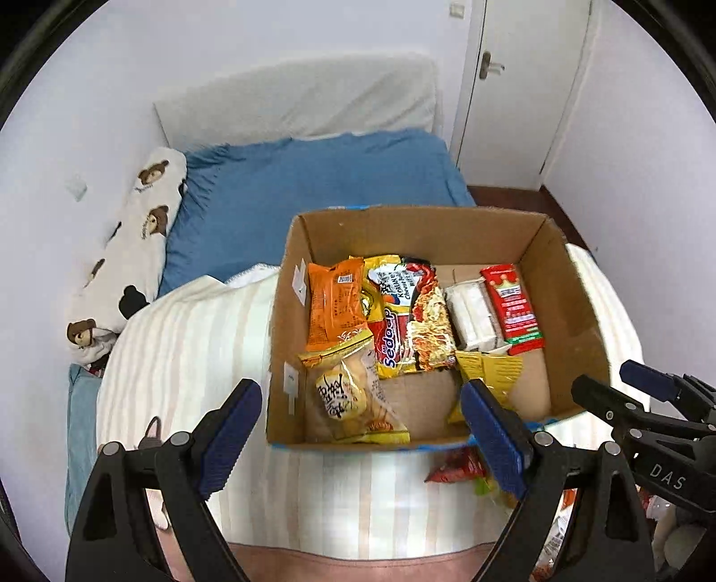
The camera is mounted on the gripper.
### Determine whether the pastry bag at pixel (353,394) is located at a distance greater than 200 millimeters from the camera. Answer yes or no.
Yes

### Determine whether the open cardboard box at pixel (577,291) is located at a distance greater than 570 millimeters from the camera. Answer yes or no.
No

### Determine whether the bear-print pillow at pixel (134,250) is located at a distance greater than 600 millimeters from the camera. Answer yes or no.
Yes

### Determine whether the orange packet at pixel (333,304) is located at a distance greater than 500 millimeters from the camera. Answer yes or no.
No

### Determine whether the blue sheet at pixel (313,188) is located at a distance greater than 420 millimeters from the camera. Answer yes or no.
Yes

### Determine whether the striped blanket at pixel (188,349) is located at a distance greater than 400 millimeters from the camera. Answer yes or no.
No

